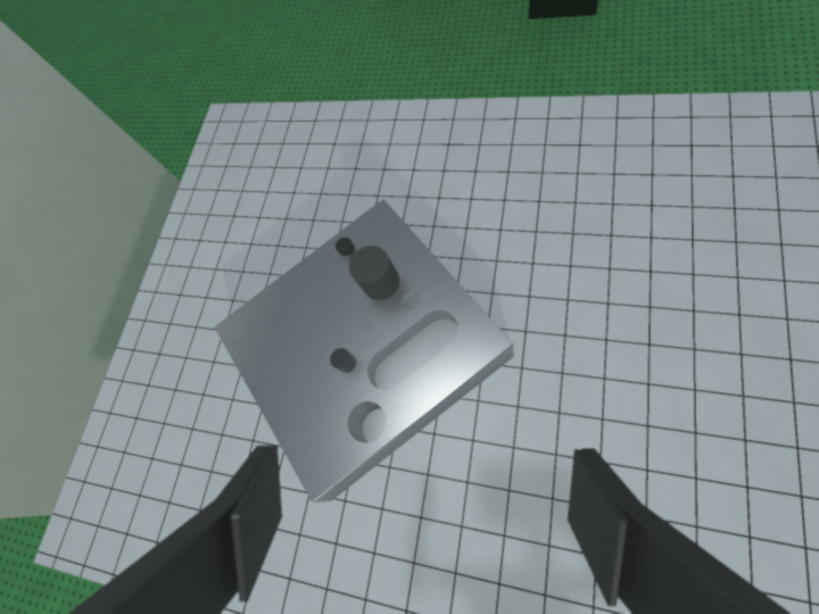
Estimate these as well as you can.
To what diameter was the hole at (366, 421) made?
roughly 1.3 inches
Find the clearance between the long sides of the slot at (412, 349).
roughly 1.4 inches
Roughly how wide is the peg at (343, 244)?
roughly 0.7 inches
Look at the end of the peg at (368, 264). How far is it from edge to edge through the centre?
roughly 1.4 inches
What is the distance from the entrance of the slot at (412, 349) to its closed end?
roughly 0.9 inches
